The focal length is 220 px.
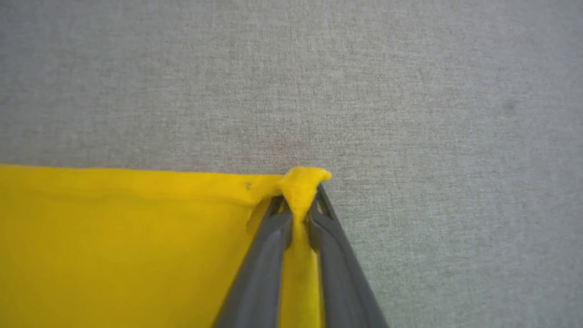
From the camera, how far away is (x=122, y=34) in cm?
10.3

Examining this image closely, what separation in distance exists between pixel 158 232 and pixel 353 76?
11.2cm

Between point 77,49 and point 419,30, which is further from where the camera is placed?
point 419,30

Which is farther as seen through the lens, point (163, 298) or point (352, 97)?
point (352, 97)

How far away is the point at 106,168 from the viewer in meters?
0.088

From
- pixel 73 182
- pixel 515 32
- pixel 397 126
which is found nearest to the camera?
pixel 73 182

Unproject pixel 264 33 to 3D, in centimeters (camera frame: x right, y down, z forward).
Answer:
(-1.4, -6.5, 11.1)

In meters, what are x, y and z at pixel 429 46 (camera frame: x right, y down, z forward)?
(0.076, -0.066, 0.122)

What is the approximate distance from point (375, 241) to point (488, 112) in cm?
9.5

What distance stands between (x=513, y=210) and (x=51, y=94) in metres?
0.227

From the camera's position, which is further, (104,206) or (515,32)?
(515,32)

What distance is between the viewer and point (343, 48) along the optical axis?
114 mm

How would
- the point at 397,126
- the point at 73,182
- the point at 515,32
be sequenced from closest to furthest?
the point at 73,182
the point at 397,126
the point at 515,32

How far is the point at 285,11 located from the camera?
115 millimetres

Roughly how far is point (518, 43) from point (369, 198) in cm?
14.5

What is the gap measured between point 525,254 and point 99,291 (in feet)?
0.637

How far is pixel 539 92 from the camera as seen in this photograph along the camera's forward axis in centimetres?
12.8

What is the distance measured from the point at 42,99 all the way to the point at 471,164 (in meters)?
0.203

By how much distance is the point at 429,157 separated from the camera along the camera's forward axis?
0.356 feet

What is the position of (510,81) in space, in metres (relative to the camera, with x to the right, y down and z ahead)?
(0.128, -0.049, 0.126)

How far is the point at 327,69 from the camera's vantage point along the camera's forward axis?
0.362 ft

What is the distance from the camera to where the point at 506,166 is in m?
0.114

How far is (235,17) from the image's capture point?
111 millimetres
